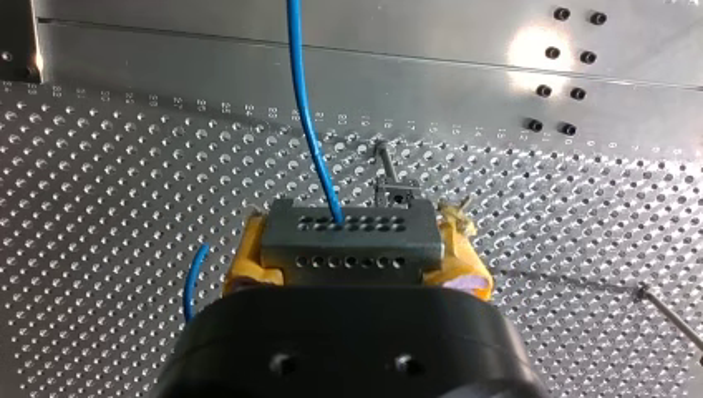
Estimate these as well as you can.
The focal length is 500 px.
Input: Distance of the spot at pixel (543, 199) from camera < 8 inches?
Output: No
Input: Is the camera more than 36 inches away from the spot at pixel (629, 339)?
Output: No
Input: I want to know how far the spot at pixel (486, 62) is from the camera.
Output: 16.5 inches
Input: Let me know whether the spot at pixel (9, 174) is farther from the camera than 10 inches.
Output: Yes
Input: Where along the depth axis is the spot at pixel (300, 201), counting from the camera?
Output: 18.1 inches
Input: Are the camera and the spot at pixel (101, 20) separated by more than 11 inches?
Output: Yes
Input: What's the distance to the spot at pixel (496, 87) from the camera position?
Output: 16.8 inches
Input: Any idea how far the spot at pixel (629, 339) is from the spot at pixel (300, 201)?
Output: 14.6 inches
